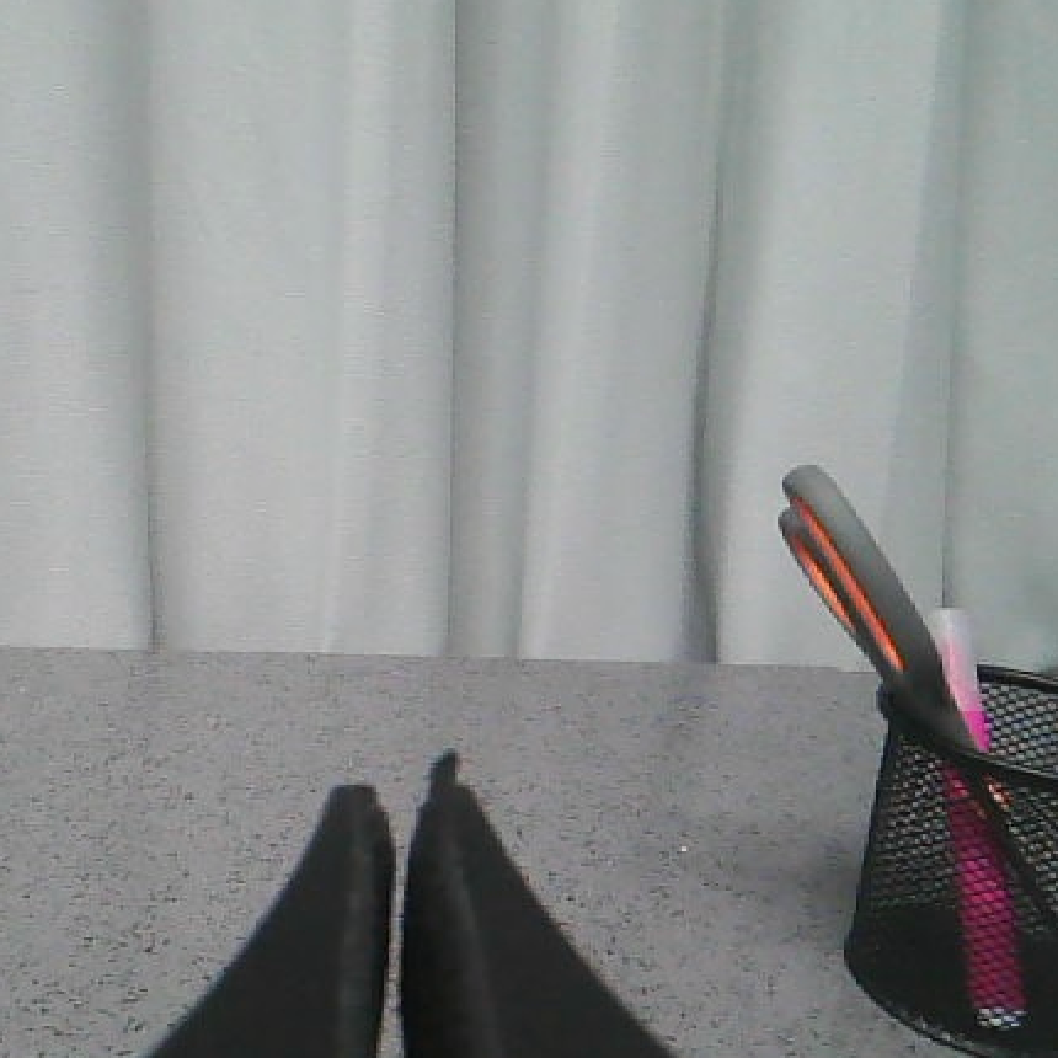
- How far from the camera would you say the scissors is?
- Around 14.1 in.
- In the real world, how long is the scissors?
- Around 3.8 in.
